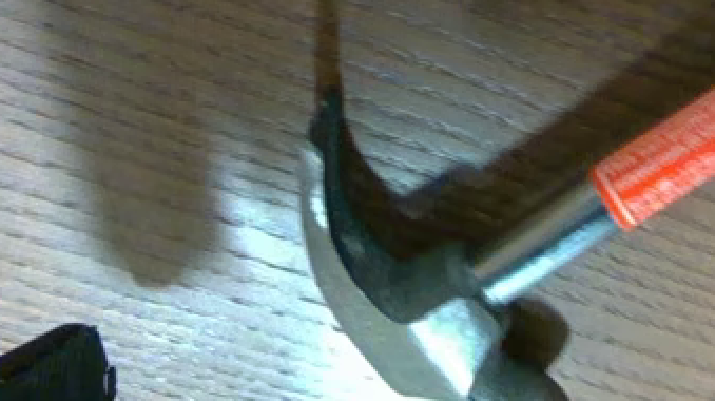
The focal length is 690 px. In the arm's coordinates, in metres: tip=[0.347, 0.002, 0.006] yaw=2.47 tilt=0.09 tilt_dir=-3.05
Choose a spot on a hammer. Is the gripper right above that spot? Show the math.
Hammer: at (420, 307)
Spot straight below the gripper: (438, 356)
Error right in the picture ≈ -0.002 m
Error up in the picture ≈ 0.007 m
Picture right, in the arm's axes = (cos(yaw), sin(yaw)) = (cos(2.47), sin(2.47)) = (-0.783, 0.622)
Picture up, in the arm's axes = (-sin(yaw), cos(yaw)) = (-0.622, -0.783)
Move = error right * picture right + error up * picture up = -0.002 * (-0.783, 0.622) + 0.007 * (-0.622, -0.783) = (-0.003, -0.007) m
Goal = tip + move = (0.347, 0.002) + (-0.003, -0.007) = (0.344, -0.005) m
Distance to move = sqrt((-0.003)^2 + (-0.007)^2) = 0.008 m
Lined up (within 0.02 m)? 0.008 < 0.02, so yes
